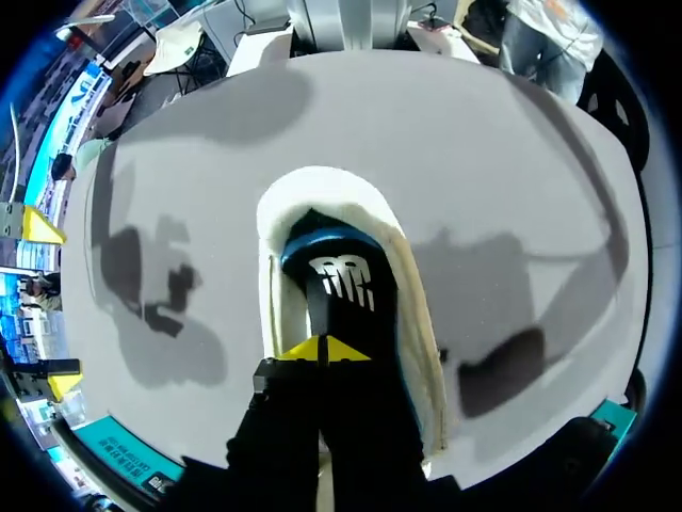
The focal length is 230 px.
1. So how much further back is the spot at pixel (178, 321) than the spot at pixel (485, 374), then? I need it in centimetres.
4.2 centimetres
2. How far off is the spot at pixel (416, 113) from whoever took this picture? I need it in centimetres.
18.9 centimetres
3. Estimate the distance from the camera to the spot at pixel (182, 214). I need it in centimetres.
21.0 centimetres
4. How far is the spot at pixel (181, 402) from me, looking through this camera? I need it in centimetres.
19.1 centimetres
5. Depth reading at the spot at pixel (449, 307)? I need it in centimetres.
17.0 centimetres
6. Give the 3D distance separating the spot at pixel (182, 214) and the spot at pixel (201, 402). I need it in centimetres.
21.9 centimetres
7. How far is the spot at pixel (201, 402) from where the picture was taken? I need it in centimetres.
18.8 centimetres
